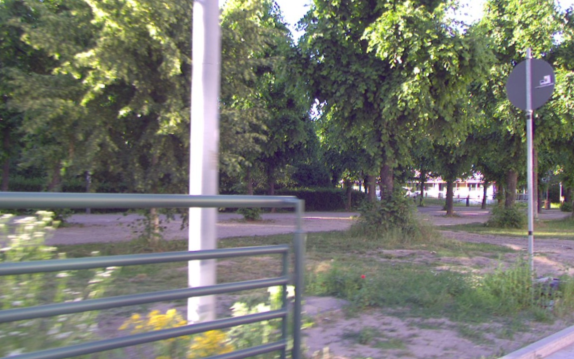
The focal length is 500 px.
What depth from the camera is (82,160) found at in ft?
28.0

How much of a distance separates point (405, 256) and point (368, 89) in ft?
17.0

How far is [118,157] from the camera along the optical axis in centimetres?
952

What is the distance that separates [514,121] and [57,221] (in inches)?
592

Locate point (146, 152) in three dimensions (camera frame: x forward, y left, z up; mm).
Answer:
(9472, 2683, 497)

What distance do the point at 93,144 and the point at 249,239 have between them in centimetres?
523

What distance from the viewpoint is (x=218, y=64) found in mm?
3380

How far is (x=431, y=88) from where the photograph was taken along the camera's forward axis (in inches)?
546

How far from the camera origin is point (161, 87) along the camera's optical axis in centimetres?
923

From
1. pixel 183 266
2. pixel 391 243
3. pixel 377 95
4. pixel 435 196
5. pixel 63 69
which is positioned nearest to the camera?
pixel 183 266

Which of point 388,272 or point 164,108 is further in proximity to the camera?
point 164,108

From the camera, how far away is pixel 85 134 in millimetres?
9152

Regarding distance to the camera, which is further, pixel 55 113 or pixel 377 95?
pixel 377 95

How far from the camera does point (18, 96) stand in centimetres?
886

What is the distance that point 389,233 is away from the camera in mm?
12626

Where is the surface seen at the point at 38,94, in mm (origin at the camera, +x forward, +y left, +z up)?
(8891, 4426, 1451)

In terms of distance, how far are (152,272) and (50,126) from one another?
3.54m

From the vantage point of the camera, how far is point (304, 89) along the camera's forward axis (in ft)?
48.2

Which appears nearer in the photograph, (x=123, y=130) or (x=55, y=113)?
(x=55, y=113)

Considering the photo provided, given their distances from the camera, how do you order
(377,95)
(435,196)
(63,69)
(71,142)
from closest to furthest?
(63,69)
(71,142)
(377,95)
(435,196)

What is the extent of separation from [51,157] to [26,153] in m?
0.63

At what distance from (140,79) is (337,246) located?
217 inches

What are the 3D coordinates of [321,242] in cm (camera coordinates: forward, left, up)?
(1179, -83, -144)
